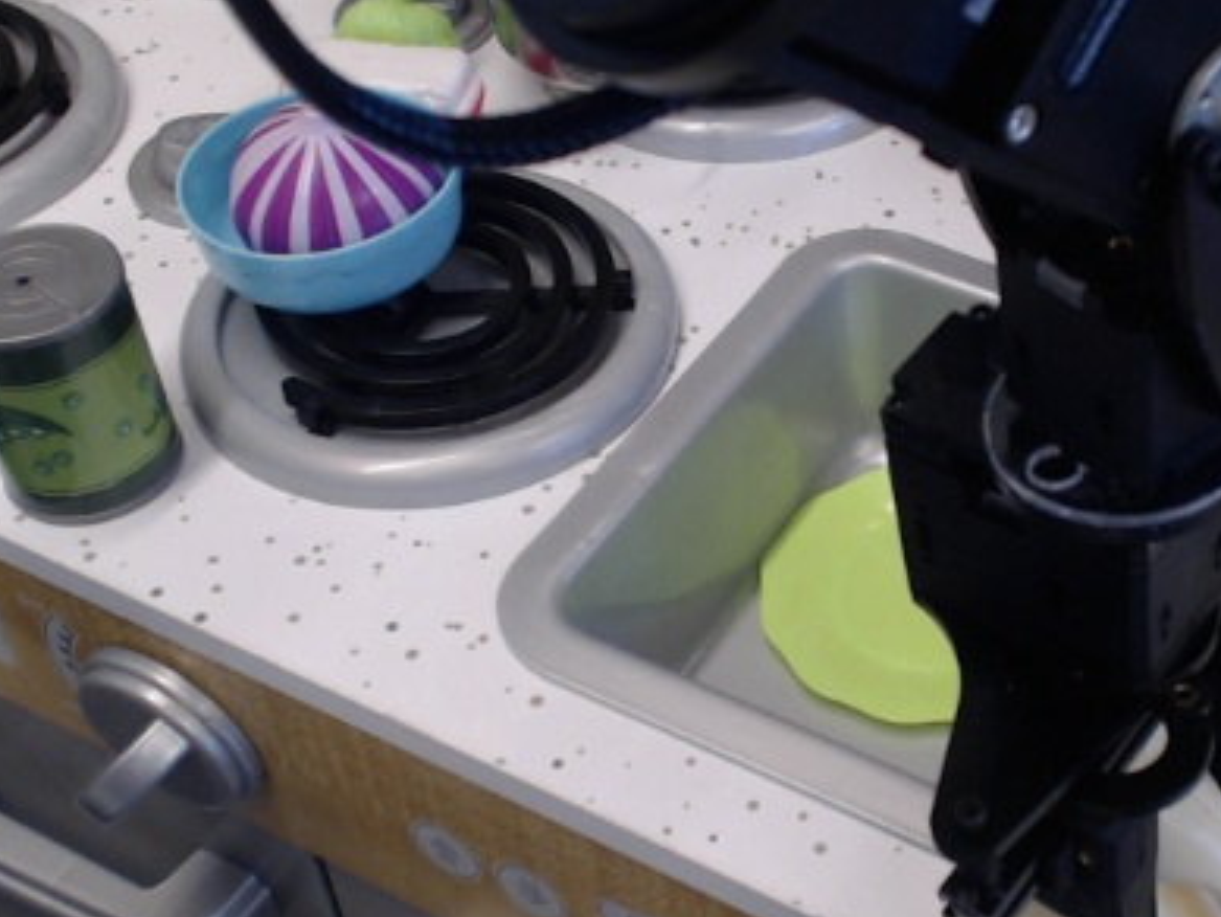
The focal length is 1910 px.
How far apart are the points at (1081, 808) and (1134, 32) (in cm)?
14.3
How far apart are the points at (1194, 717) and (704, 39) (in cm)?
22.6
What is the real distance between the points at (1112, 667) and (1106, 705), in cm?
0.6
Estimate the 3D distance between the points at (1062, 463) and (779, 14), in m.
0.125
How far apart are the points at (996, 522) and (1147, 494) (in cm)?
3.2
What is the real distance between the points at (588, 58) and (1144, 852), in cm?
18.8
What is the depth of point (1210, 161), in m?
0.212
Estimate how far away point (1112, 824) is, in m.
0.297
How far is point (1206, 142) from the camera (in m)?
0.209
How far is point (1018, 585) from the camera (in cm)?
29.4
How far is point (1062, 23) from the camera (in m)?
0.187
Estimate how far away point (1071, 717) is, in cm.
29.3
